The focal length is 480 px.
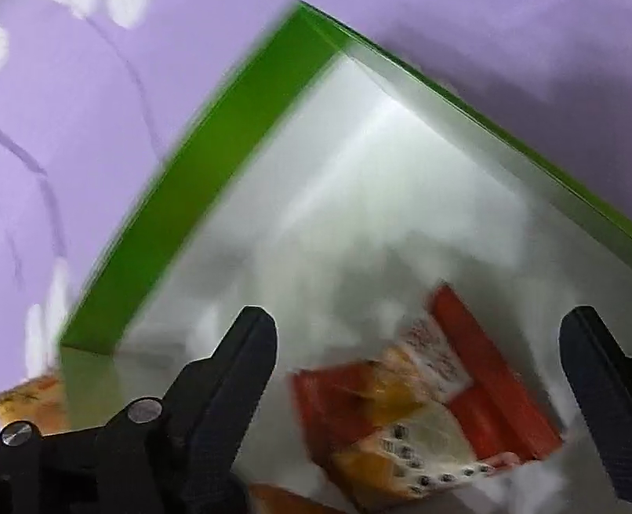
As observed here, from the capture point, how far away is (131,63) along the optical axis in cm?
42.1

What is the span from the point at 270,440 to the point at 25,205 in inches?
18.46

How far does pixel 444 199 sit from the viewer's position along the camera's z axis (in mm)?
182

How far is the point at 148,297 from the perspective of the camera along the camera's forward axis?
227 mm

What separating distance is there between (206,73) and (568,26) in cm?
25.4

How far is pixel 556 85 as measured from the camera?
6.60 inches

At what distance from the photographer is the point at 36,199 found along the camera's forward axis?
0.491 m

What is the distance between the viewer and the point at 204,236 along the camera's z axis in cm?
21.9

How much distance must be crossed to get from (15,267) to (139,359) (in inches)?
14.64

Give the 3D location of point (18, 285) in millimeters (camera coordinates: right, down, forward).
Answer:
(-350, 45, 488)

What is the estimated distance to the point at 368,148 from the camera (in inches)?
8.42

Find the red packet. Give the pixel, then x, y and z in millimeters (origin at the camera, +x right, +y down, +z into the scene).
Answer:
[433,411], at (34, 49, 143)

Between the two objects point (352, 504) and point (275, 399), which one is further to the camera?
point (275, 399)

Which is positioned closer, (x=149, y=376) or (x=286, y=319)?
(x=286, y=319)

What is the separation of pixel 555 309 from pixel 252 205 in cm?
13.7

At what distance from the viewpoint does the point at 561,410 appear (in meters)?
0.134

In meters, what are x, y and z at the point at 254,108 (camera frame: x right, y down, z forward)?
(-0.026, -0.058, 0.187)
